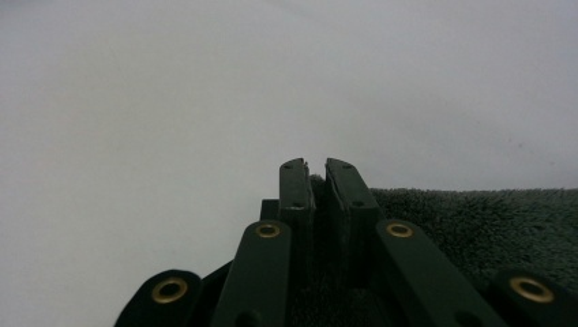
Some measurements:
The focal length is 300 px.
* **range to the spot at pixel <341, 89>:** 179 millimetres
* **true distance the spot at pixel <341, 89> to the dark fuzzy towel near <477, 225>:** 109 millimetres
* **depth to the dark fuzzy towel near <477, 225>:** 98 millimetres
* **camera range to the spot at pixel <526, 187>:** 138 millimetres
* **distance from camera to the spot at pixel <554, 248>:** 91 millimetres
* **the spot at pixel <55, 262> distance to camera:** 137 millimetres
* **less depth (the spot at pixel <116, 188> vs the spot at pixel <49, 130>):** The spot at pixel <116, 188>
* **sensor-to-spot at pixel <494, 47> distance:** 188 millimetres
